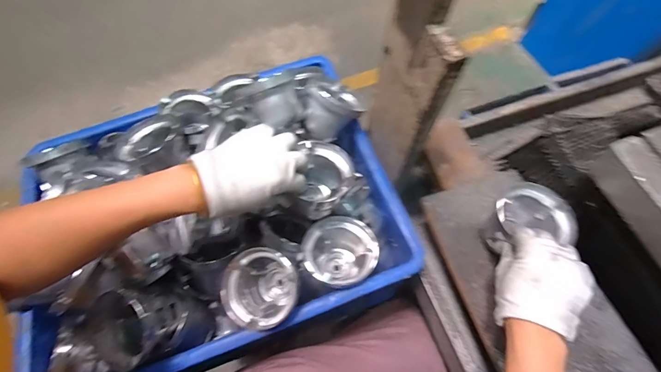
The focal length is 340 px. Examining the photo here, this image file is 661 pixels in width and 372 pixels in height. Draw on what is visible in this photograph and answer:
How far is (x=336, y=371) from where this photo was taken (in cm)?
50.5

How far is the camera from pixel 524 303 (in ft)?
1.08

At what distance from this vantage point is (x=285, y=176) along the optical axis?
357mm

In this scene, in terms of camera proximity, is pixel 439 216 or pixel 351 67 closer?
pixel 439 216

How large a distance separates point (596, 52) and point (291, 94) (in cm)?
132.3

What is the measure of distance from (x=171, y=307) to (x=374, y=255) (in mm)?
263

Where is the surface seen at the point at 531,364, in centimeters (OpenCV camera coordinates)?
(18.2, 16.2, 30.8)

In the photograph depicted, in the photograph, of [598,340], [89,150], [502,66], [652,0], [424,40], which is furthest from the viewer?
[502,66]

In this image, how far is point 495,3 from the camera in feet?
5.93

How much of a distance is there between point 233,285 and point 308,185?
0.16m

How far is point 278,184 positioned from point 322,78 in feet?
0.82

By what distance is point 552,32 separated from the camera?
1.34m

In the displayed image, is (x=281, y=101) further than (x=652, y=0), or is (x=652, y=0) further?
(x=652, y=0)

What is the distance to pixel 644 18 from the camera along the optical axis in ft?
3.60

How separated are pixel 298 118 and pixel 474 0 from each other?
1769 mm

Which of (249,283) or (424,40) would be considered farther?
(249,283)

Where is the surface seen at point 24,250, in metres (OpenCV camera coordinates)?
(-0.246, 0.052, 0.273)

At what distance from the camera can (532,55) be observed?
1431 millimetres

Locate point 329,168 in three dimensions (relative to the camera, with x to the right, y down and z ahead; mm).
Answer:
(-1, -25, 476)

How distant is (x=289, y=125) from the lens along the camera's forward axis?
0.50 meters

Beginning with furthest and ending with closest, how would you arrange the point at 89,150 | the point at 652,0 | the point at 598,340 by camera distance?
1. the point at 652,0
2. the point at 89,150
3. the point at 598,340

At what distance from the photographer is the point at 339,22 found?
1.51 m

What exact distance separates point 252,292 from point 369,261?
164 millimetres
